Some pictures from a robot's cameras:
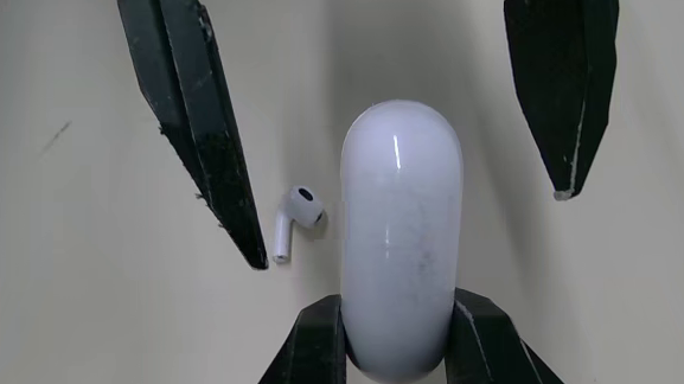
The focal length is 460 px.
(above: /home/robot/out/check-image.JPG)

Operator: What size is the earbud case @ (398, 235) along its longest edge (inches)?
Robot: approximately 2.0 inches
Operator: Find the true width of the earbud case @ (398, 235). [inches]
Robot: approximately 0.8 inches
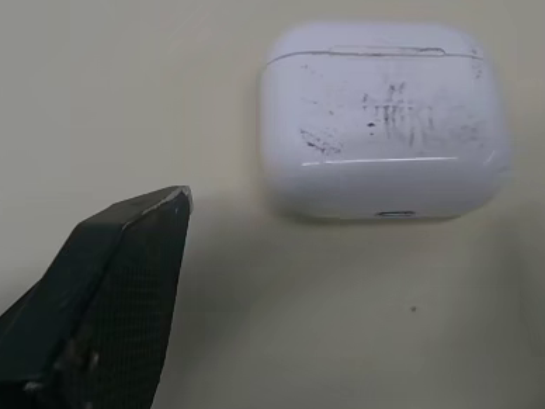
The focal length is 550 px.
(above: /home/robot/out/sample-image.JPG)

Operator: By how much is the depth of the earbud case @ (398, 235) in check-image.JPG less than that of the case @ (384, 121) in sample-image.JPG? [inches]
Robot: 0.9 inches
